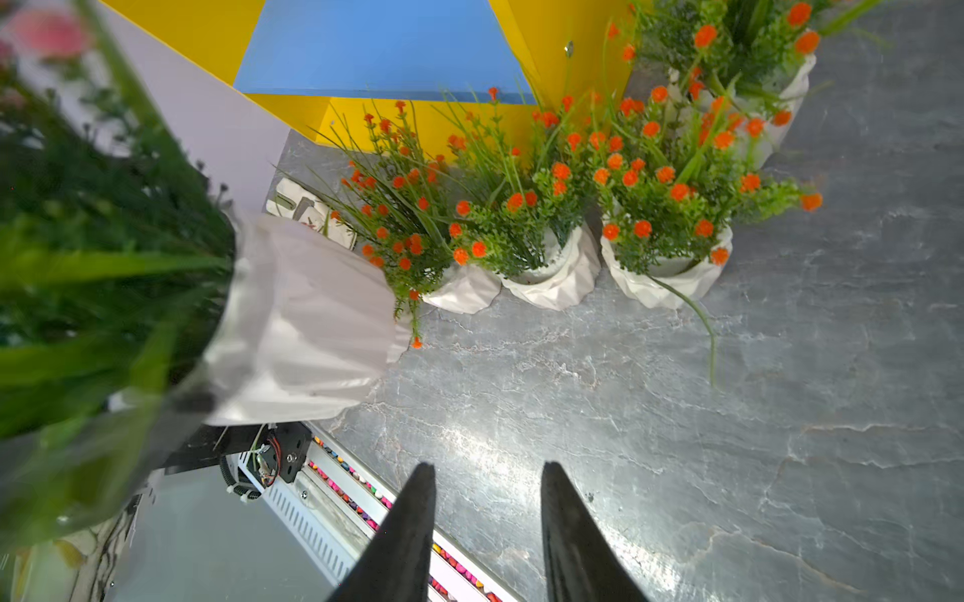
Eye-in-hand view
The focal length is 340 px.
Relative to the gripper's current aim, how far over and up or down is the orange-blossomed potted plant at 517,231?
I'd say 20 millimeters to the right and 22 millimeters up.
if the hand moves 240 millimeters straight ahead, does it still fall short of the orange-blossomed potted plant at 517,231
No
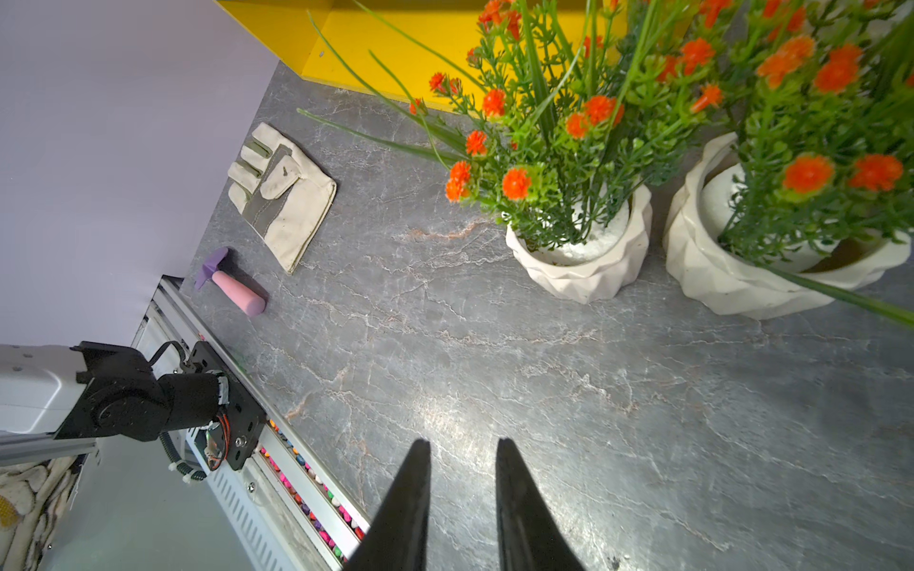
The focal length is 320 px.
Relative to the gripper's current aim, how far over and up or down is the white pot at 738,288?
I'd say 137 millimeters to the right and 12 millimeters up.
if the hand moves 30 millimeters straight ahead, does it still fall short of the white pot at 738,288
Yes
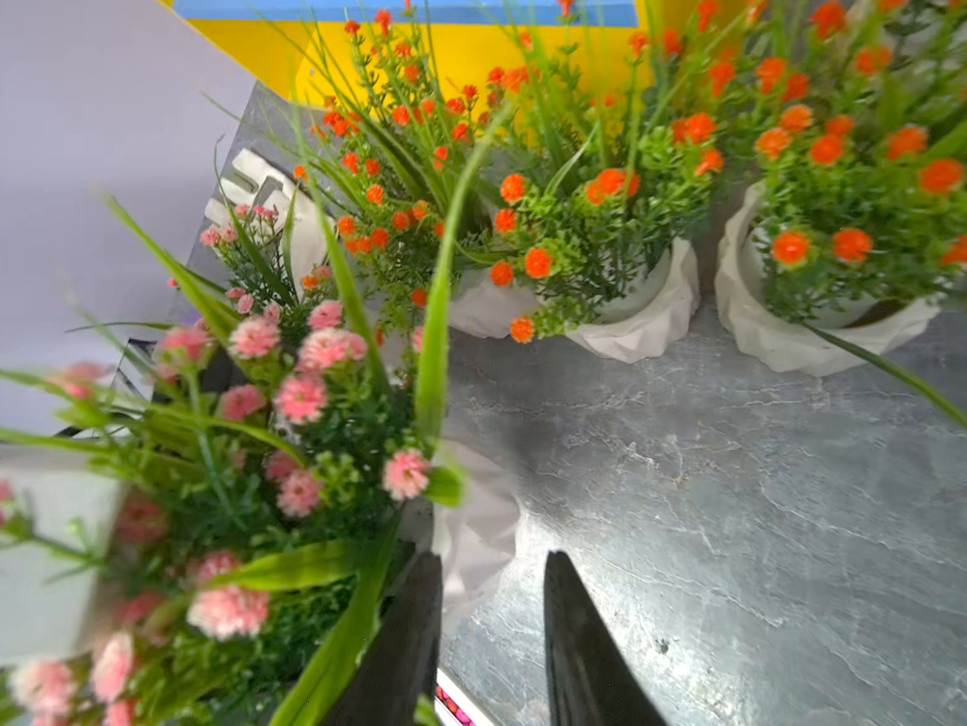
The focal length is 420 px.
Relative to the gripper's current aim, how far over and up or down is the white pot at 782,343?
I'd say 134 millimeters to the right and 0 millimeters up.
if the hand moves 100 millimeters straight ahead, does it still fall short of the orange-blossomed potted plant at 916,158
No
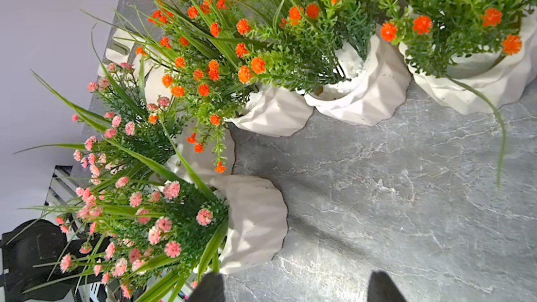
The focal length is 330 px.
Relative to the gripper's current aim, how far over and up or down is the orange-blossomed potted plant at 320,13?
I'd say 16 millimeters to the right and 47 millimeters up.
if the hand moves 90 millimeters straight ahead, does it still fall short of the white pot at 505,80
Yes
